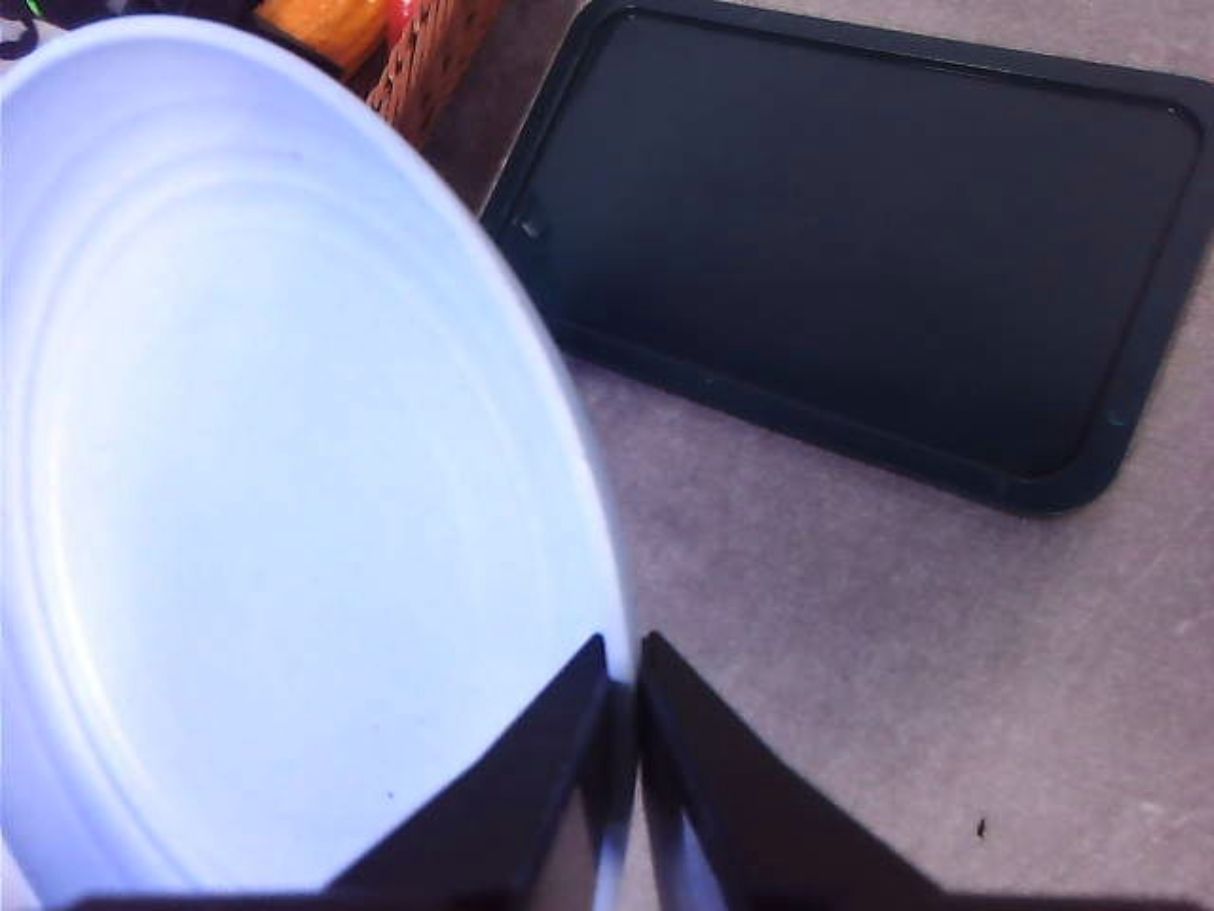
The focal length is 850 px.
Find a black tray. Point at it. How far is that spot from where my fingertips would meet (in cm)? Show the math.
Where the fingertips would meet: pixel (628, 658), depth ≈ 12.3 cm
Black tray: pixel (913, 251), depth ≈ 31.3 cm
Ahead = object depth - fingertip depth = 31.3 - 12.3 = 19.0 cm
Right of the fingertips ≈ 10.5 cm
Down from the fingertips ≈ -10.3 cm
Straight-line distance = sqrt(ahead^2 + right^2 + down^2) = sqrt(19.0^2 + 10.5^2 + (-10.3)^2) = 24.0 cm
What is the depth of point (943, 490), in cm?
29.5
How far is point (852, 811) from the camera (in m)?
0.281
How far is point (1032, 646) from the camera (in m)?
0.275
